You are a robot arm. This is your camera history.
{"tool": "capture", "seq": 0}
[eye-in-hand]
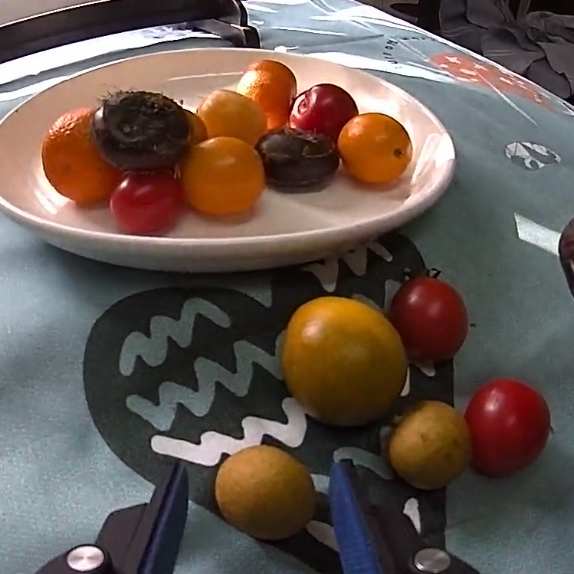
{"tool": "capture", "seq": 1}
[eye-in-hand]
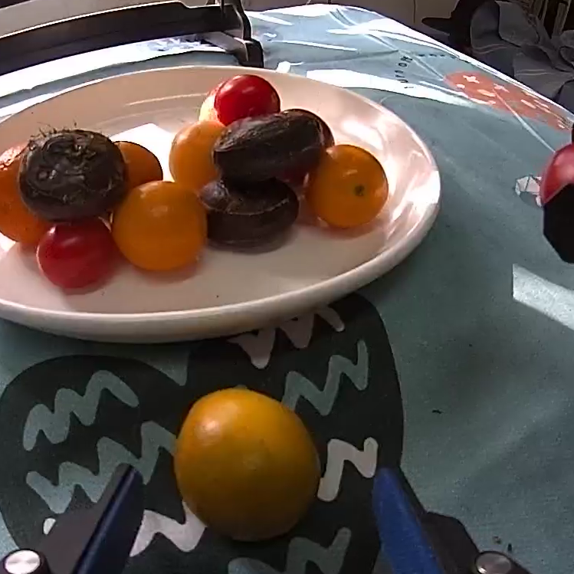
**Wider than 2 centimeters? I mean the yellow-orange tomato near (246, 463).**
yes

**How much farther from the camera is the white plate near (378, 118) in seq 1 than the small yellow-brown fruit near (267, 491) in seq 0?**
12.9 centimeters

